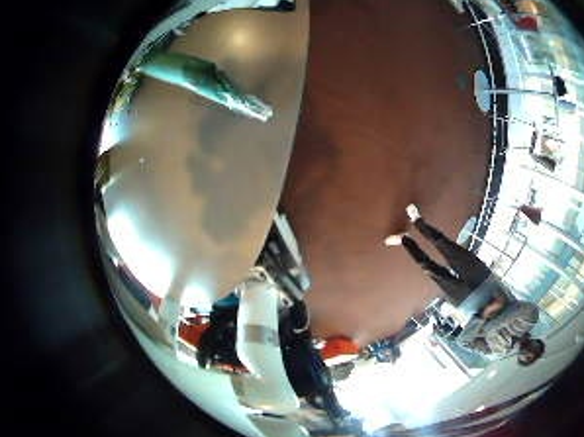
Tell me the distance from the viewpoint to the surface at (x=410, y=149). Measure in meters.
Approximately 0.808 m
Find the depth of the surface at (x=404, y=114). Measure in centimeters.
Approximately 68.0 cm
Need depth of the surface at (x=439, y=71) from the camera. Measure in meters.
Approximately 0.386 m
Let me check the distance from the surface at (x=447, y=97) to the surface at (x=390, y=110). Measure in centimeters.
Approximately 75.7 cm
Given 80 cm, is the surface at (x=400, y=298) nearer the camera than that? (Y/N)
N
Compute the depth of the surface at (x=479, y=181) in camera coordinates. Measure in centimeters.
Approximately 84.9 cm
